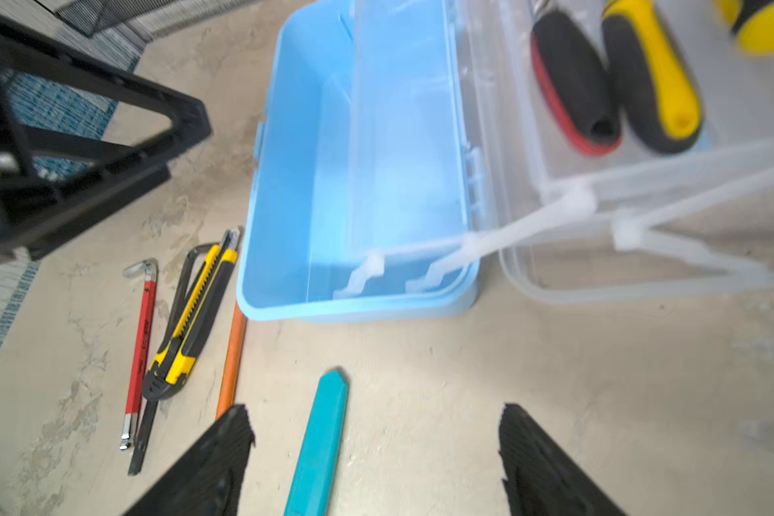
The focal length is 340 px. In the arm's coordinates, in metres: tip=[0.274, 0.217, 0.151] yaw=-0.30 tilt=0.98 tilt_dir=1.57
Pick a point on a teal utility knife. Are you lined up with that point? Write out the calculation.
Teal utility knife: pixel (318, 453)
Going straight down, the gripper lands at: (463, 418)
Gap right in the picture ≈ -0.098 m
Gap up in the picture ≈ -0.020 m
Picture right, in the arm's axes = (cos(yaw), sin(yaw)) = (cos(-0.30), sin(-0.30)) = (0.955, -0.296)
Picture up, in the arm's axes = (-sin(yaw), cos(yaw)) = (0.296, 0.955)
Move = gap right × picture right + gap up × picture up = -0.098 × (0.955, -0.296) + (-0.020) × (0.296, 0.955) = (-0.100, 0.010) m
New position = tip + move = (0.274, 0.217) + (-0.100, 0.010) = (0.174, 0.227) m
Length of the move = √((-0.100)² + 0.010²) = 0.100 m
Lined up (within 0.02 m)? 0.100 ≥ 0.02, so no
